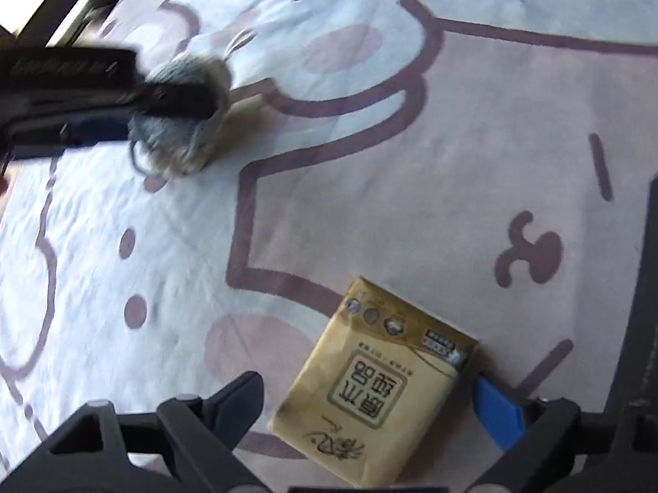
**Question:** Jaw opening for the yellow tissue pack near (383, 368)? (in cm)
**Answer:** Around 4.5 centimeters, I'd say.

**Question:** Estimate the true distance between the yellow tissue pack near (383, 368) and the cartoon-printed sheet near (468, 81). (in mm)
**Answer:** 155 millimeters

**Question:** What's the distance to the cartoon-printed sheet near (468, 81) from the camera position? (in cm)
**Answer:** 19.5 centimeters, roughly.

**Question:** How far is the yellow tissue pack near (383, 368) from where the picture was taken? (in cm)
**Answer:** About 12.8 centimeters from the camera.

